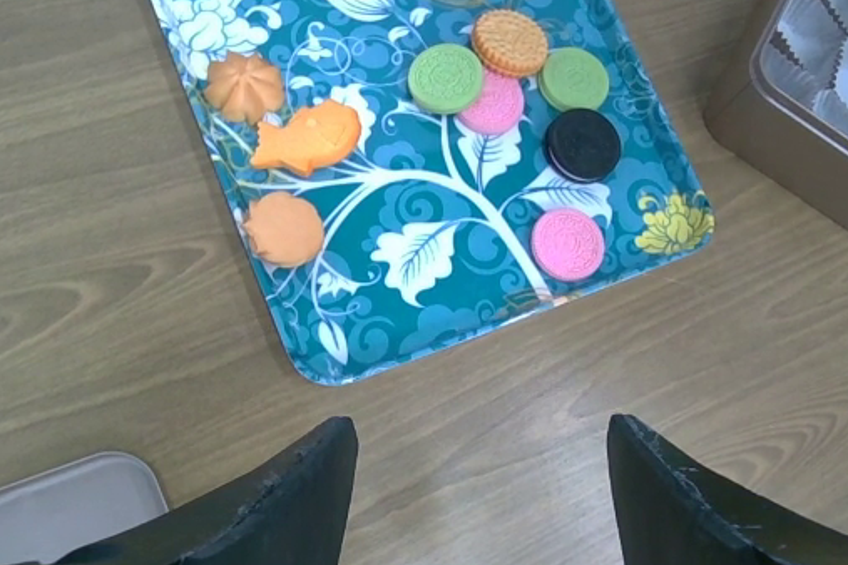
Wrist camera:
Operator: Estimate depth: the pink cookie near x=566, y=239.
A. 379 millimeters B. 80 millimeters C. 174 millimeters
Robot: A
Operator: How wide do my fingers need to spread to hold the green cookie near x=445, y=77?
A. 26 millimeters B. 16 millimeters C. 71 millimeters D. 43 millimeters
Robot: D
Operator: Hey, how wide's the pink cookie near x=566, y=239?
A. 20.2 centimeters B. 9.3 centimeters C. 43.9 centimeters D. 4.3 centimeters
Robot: D
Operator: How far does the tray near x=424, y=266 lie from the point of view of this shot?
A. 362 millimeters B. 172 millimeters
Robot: A
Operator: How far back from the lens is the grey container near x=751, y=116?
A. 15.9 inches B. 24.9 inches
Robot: A
